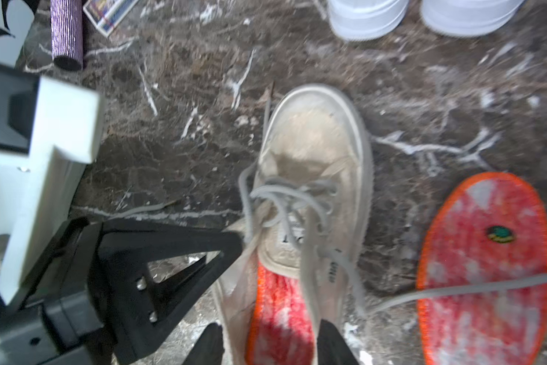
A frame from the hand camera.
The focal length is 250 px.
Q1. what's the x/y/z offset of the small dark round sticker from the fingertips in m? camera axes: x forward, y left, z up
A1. [0.086, -0.170, 0.021]

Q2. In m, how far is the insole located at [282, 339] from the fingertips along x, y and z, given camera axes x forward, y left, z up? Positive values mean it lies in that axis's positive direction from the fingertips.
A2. [0.088, -0.010, -0.052]

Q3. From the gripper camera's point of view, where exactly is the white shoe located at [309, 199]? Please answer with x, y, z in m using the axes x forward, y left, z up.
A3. [0.159, -0.027, -0.005]

